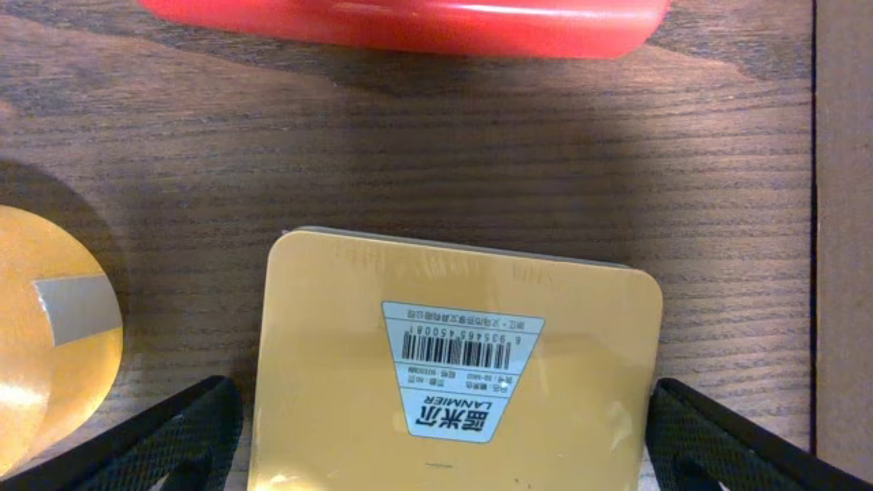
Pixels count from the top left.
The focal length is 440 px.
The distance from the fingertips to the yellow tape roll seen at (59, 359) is 3 inches.
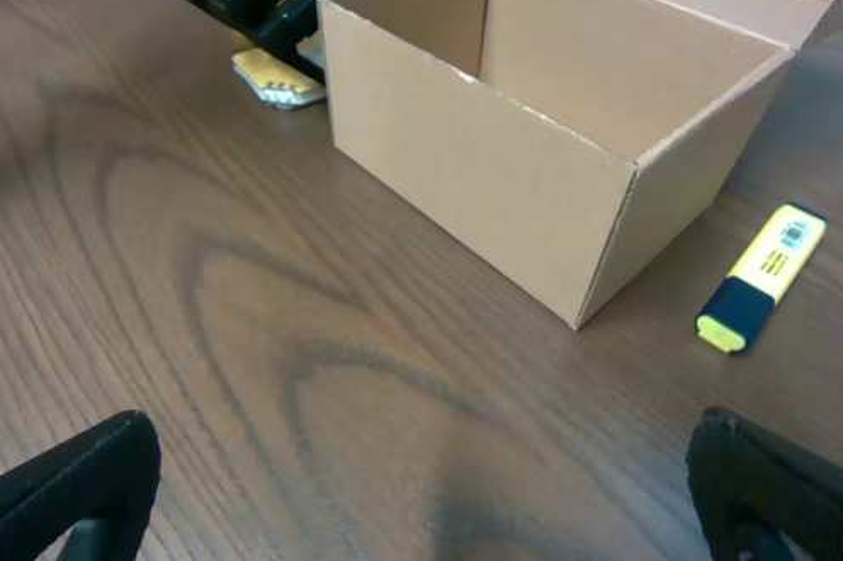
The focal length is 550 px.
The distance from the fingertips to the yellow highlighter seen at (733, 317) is 8 inches.
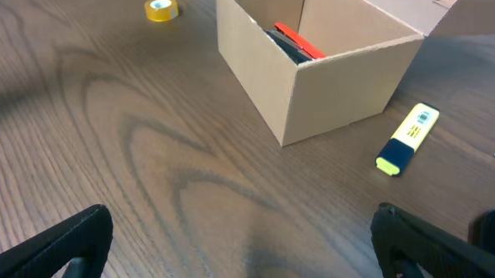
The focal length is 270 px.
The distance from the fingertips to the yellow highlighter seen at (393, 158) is 8 inches.
